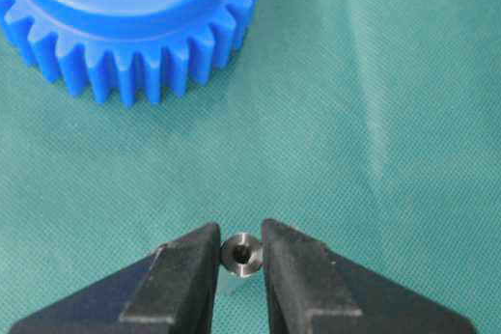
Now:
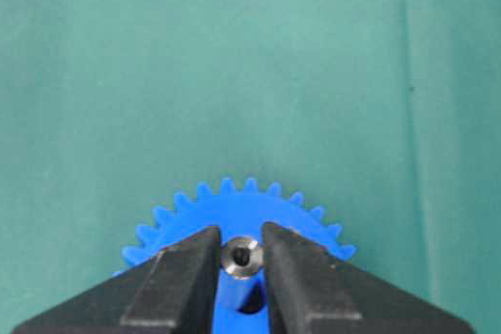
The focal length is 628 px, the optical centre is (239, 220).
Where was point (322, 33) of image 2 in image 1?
out of view
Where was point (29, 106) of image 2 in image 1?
out of view
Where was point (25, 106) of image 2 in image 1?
out of view
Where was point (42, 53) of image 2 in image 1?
out of view
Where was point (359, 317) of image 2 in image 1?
on the gripper
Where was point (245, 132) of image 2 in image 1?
out of view
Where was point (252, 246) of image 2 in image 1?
moved
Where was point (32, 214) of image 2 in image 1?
out of view
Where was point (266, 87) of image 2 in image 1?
out of view
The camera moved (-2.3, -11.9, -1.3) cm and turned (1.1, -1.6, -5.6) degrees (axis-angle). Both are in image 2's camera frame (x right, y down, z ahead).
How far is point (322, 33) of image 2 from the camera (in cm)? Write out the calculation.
Same point in image 1: out of view, so can't triangulate
Depth by eye: about 27.4 cm
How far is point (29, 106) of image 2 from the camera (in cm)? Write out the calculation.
Same point in image 1: out of view, so can't triangulate
Depth by eye: about 25.3 cm
